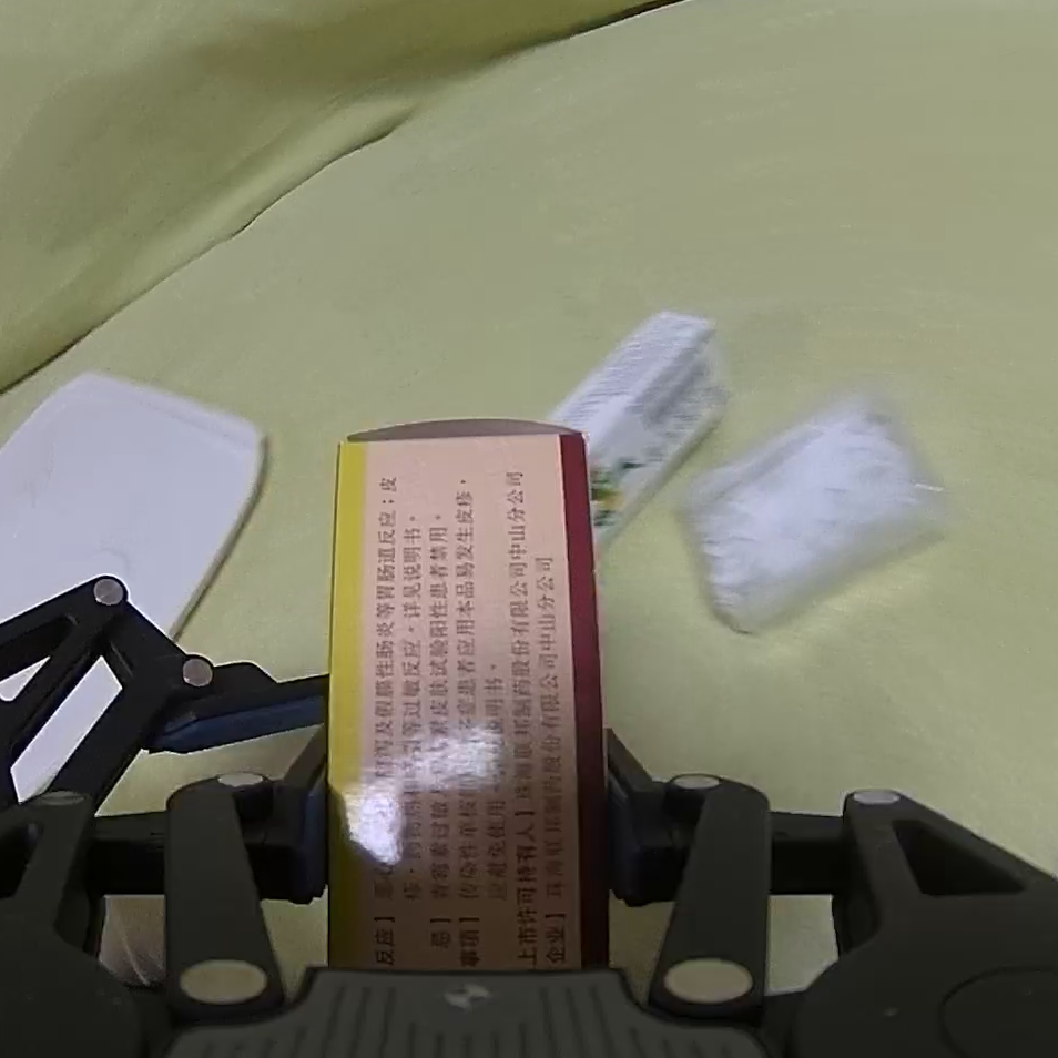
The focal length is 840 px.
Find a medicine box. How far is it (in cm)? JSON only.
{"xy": [468, 677], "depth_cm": 11.3}
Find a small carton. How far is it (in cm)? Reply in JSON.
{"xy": [650, 410], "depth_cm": 31.1}
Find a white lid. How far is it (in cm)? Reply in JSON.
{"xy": [97, 512], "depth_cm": 43.7}
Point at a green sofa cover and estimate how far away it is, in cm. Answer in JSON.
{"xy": [815, 166], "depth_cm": 38.7}
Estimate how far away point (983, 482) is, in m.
0.265
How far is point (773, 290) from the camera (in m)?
0.355
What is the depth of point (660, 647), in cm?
28.7
